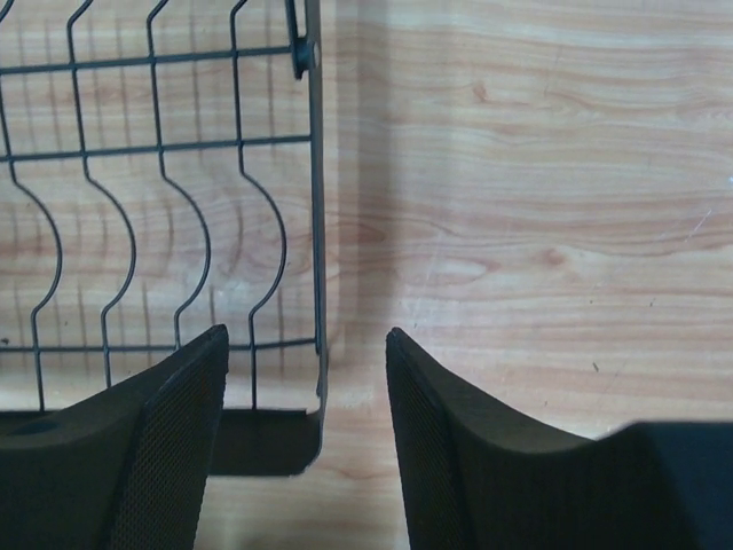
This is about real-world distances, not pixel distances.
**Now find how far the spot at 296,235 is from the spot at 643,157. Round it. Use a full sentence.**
Measured point to point, the spot at 643,157 and the spot at 296,235 are 16 cm apart.

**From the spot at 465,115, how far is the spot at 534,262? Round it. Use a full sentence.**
The 3D distance between the spot at 465,115 and the spot at 534,262 comes to 8 cm.

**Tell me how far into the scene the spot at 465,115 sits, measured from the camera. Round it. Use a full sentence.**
The spot at 465,115 has a depth from the camera of 23 cm.

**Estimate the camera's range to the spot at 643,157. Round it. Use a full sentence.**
Measured from the camera, the spot at 643,157 is 23 cm away.

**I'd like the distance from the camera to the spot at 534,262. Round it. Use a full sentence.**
The spot at 534,262 lies at roughly 24 cm from the camera.

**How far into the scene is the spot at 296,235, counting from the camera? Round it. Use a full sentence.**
Looking through the camera, the spot at 296,235 is about 24 cm away.

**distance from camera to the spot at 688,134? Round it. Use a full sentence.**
Relative to the camera, the spot at 688,134 sits at a depth of 23 cm.

